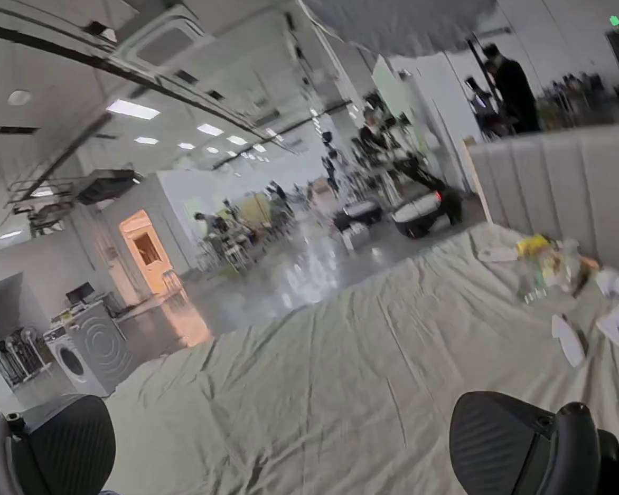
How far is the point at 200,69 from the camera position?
661.2 cm

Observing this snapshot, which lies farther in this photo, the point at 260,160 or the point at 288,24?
the point at 260,160

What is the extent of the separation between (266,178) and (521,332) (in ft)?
24.528

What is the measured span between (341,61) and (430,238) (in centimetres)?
461.7

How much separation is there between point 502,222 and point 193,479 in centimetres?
134.9

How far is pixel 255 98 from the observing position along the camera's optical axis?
7578 millimetres

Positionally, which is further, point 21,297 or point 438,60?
point 21,297

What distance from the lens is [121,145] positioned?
23.173 feet

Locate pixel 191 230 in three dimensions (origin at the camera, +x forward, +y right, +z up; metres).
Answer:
(7.125, -2.942, 0.428)

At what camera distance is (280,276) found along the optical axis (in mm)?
4007

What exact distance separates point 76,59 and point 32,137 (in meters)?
4.553

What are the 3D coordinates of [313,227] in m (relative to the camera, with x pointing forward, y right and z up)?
(6.270, 0.086, 0.426)

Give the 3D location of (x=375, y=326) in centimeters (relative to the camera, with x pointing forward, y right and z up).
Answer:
(88.3, 20.3, -24.1)

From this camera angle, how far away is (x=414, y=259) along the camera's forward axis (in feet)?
4.056

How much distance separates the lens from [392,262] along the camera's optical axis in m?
2.697

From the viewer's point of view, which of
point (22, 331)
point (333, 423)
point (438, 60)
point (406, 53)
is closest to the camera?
point (333, 423)

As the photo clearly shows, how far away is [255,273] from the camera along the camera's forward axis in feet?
16.075

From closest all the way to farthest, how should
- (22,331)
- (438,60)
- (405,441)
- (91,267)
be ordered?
1. (405,441)
2. (438,60)
3. (22,331)
4. (91,267)

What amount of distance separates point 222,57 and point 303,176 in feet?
12.569

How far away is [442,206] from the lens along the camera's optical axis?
2.674 m

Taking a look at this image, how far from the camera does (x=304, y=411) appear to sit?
649 millimetres

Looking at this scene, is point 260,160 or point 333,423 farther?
point 260,160

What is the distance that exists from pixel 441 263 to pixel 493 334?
19.98 inches
